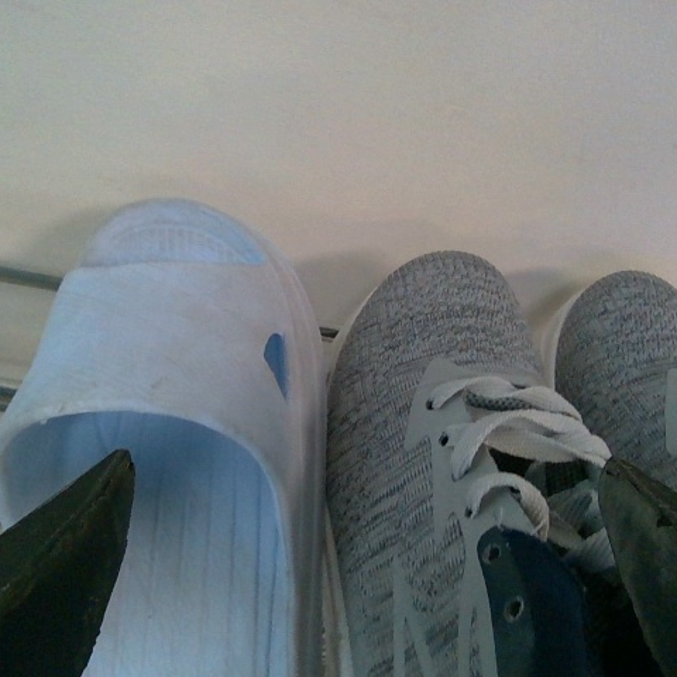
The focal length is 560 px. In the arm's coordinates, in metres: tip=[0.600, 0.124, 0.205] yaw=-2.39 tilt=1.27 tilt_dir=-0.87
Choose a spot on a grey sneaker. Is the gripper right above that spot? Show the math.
Grey sneaker: pixel (652, 384)
Spot straight below the gripper: (295, 609)
Gap right in the picture ≈ 0.127 m
Gap up in the picture ≈ 0.081 m
Picture right, in the arm's axes = (cos(yaw), sin(yaw)) = (cos(-2.39), sin(-2.39)) = (-0.731, -0.683)
Picture up, in the arm's axes = (-sin(yaw), cos(yaw)) = (0.683, -0.731)
Move = gap right · picture right + gap up · picture up = 0.127 · (-0.731, -0.683) + 0.081 · (0.683, -0.731) = (-0.038, -0.146) m
Target = tip + move = (0.600, 0.124) + (-0.038, -0.146) = (0.562, -0.022) m
Distance to move = √((-0.038)² + (-0.146)²) = 0.151 m
Lined up (within 0.02 m)? 0.151 ≥ 0.02, so no
